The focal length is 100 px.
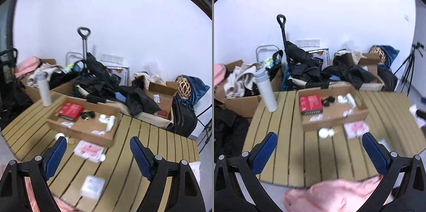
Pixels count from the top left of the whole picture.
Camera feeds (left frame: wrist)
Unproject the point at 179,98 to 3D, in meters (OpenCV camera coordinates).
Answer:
(0.671, -0.073, 0.724)

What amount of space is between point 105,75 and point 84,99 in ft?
1.347

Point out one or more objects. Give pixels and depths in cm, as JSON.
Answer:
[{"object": "white packet", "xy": [92, 186], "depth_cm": 23.3}]

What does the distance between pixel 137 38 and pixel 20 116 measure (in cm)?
114.7

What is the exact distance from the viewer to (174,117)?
22.53 inches

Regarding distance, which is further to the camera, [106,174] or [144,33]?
[144,33]

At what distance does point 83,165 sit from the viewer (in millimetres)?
325

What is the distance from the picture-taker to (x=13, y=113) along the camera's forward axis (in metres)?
0.646

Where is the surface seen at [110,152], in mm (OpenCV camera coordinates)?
(20, 194, 387)

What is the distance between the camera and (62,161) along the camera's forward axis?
0.324 meters

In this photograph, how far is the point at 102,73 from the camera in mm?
860

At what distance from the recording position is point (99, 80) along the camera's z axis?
80.9cm

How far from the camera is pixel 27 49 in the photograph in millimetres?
1093

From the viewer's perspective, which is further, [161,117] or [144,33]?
[144,33]

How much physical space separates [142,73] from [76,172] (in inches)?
33.52

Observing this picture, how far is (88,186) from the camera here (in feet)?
0.762

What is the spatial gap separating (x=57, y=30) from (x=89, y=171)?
1533 millimetres

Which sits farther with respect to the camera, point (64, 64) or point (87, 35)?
point (64, 64)
